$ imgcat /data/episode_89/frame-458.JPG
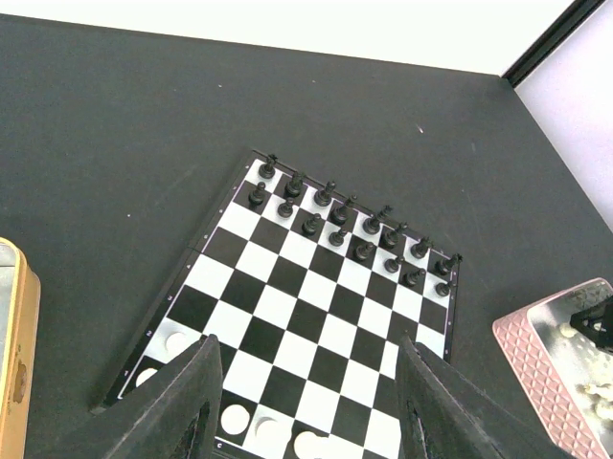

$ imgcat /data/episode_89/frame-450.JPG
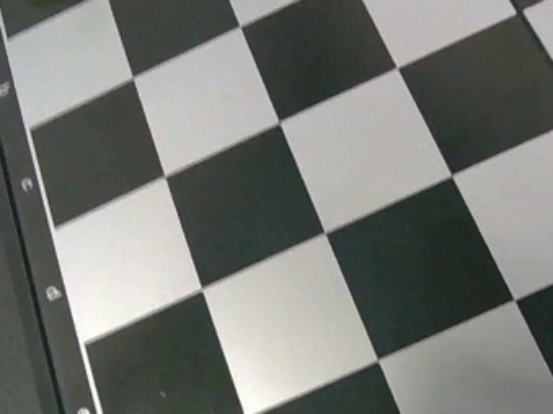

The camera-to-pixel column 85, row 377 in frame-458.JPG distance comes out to 27.1 centimetres.
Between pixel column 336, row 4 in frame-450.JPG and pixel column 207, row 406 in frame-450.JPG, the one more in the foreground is pixel column 207, row 406 in frame-450.JPG.
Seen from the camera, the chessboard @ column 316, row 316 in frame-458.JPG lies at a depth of 34.1 centimetres.
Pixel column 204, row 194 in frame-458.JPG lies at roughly 37.8 centimetres from the camera.
